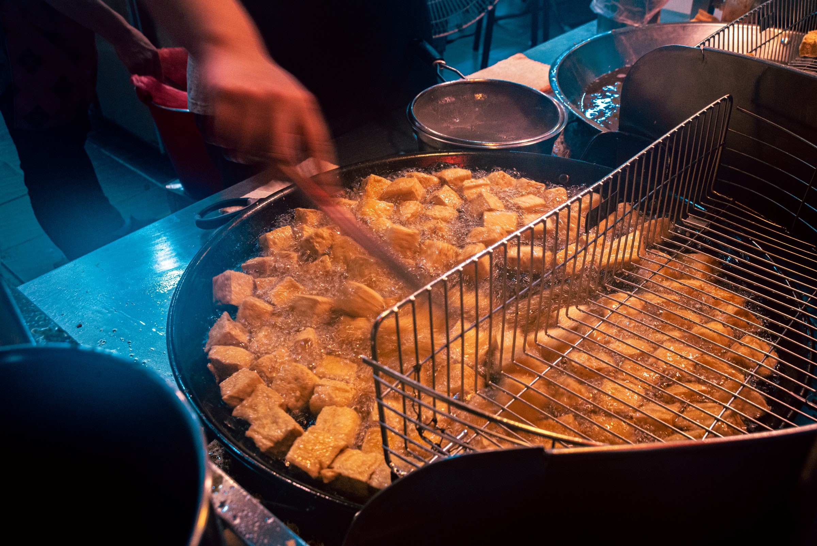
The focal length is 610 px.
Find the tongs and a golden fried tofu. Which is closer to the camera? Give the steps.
Tongs: at (351, 223), depth: about 62.9 cm
Golden fried tofu: at (315, 451), depth: about 54.1 cm
Depths: 54.1 < 62.9
Answer: golden fried tofu
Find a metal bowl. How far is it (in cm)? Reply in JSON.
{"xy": [617, 57], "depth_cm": 129.1}
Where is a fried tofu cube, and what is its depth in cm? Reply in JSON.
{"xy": [351, 472], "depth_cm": 52.1}
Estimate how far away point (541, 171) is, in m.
0.908
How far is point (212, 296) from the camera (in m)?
0.725
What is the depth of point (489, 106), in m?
1.037
